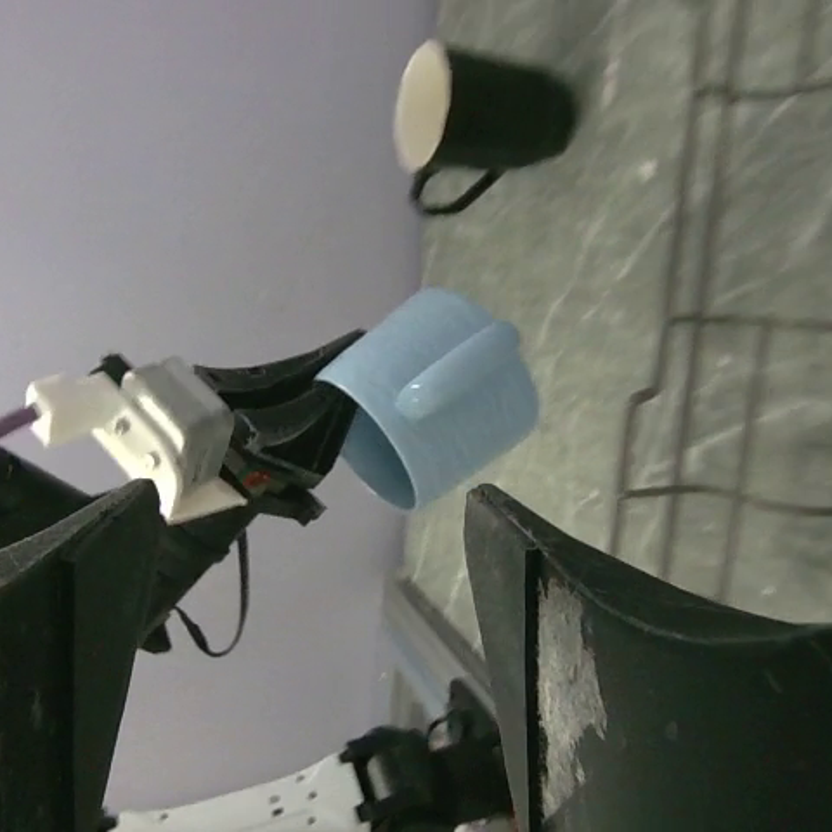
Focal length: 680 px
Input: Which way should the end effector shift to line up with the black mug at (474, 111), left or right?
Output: Right!
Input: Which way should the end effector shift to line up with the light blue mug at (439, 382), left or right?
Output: Right!
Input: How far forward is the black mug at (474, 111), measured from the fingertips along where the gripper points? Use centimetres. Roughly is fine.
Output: I'd say 36 cm.
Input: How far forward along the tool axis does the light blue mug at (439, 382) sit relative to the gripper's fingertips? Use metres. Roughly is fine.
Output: It's 0.13 m.
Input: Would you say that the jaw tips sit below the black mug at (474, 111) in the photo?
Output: Yes.
